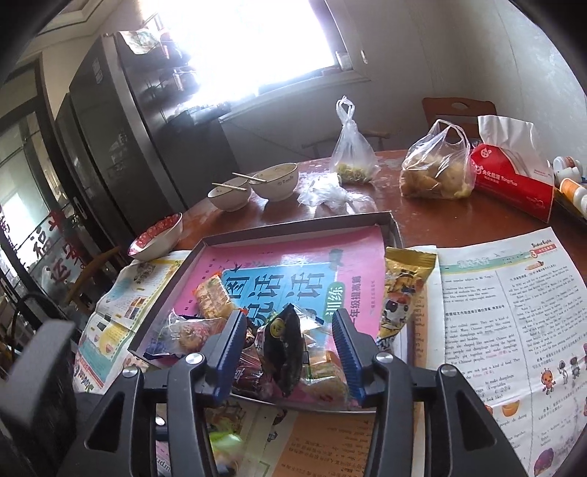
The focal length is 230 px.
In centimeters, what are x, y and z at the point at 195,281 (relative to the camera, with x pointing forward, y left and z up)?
(32.2, 14.6, -3.7)

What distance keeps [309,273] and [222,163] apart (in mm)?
1170

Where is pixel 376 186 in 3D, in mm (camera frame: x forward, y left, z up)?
(409, -169, 138)

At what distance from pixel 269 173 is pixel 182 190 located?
621mm

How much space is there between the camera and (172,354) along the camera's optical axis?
0.20 meters

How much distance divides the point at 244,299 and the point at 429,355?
0.21 meters

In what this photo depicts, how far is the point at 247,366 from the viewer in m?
0.17

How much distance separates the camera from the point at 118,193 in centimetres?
91.0

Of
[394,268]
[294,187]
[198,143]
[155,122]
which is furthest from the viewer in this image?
[198,143]

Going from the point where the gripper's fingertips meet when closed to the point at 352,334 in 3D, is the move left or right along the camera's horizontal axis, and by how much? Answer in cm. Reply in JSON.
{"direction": "right", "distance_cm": 2.6}

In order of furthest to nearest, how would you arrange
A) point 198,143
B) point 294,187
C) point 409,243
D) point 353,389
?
point 198,143
point 294,187
point 409,243
point 353,389

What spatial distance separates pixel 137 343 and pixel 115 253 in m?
1.02

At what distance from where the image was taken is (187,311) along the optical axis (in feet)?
0.92

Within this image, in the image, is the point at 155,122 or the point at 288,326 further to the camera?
the point at 155,122

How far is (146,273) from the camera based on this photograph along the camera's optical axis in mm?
433

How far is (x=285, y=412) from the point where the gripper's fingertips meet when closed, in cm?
9.8

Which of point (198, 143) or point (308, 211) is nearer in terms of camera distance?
point (308, 211)

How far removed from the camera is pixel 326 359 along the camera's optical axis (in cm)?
14.1

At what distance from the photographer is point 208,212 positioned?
595 mm

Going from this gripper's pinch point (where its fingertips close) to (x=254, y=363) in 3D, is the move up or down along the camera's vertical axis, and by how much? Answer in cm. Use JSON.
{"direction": "down", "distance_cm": 5.0}

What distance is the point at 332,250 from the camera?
0.28m

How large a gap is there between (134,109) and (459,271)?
1.15 m

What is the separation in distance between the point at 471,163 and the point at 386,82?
0.97 m

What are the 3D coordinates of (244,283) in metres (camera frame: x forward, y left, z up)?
(0.288, 0.061, -0.035)

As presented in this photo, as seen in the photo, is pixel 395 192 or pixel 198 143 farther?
pixel 198 143

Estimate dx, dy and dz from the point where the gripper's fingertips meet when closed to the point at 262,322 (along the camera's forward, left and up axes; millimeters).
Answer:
(100, 31, -32)

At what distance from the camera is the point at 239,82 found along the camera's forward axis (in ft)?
3.44
